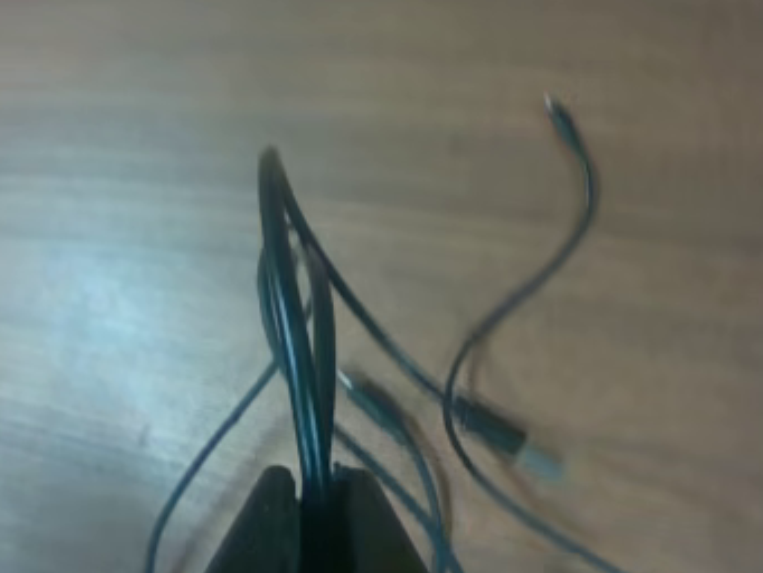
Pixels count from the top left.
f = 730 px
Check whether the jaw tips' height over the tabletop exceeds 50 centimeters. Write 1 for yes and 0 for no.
0.
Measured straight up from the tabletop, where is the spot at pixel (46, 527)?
Around 0.0 centimeters.
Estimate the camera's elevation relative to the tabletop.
Around 34.2 centimeters.
